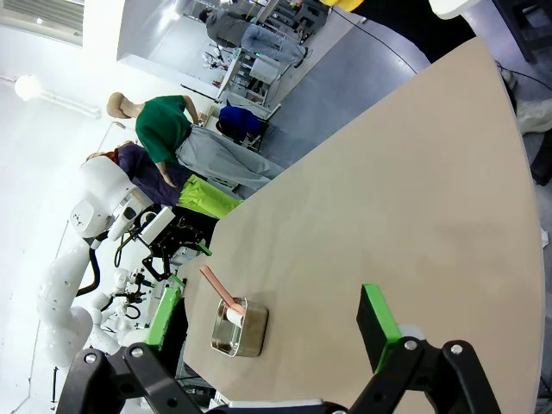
**Question:** How far away does point (538, 293) sit from the point where this was shot? No need to be exact. Reply in plain English.
**Answer:** The distance from the camera to point (538, 293) comes out to 196 millimetres.

**Question:** What's the distance from my viewpoint to point (180, 202)? No need to be exact. Reply in plain English.
**Answer:** From the viewpoint of this photo, point (180, 202) is 2135 millimetres away.

**Question:** Looking at this photo, what's the depth of point (455, 182)? No need to be exact. Reply in plain English.
**Answer:** The range from the camera to point (455, 182) is 326 millimetres.

